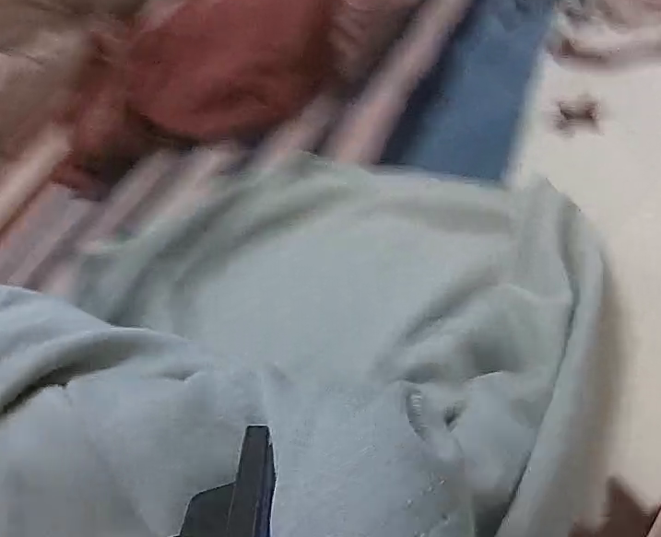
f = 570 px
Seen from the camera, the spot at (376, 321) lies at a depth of 238 mm.
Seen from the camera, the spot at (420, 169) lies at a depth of 338 mm.
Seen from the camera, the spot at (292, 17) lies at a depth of 426 mm.
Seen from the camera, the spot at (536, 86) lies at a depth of 347 mm.
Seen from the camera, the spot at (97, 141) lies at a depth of 488 mm.
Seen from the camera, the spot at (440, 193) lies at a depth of 282 mm.
